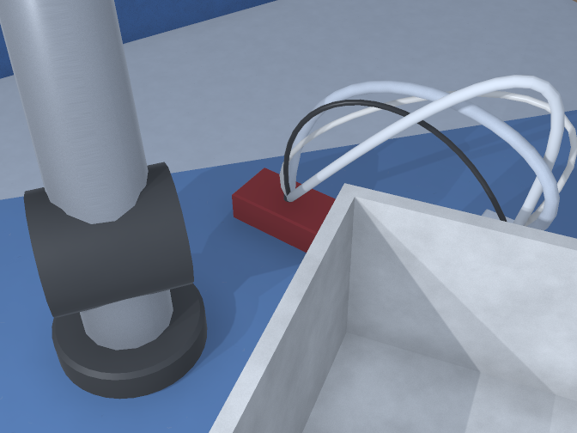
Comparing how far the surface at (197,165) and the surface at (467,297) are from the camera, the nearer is the surface at (467,297).
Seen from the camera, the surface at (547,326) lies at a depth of 60.8 cm.
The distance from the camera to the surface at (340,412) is 64.4 cm.
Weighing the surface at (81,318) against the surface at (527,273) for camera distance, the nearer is the surface at (527,273).
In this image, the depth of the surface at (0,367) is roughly 68.7 cm.
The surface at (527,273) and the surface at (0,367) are 46.9 cm apart.
